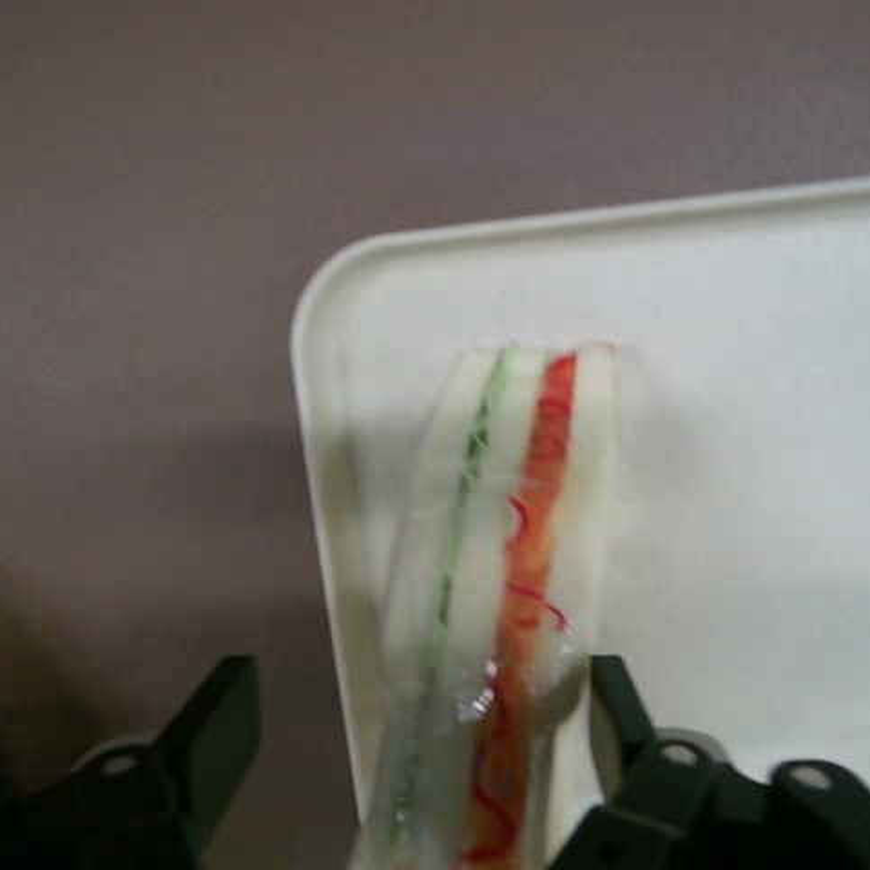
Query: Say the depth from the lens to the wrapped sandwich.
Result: About 15.5 centimeters
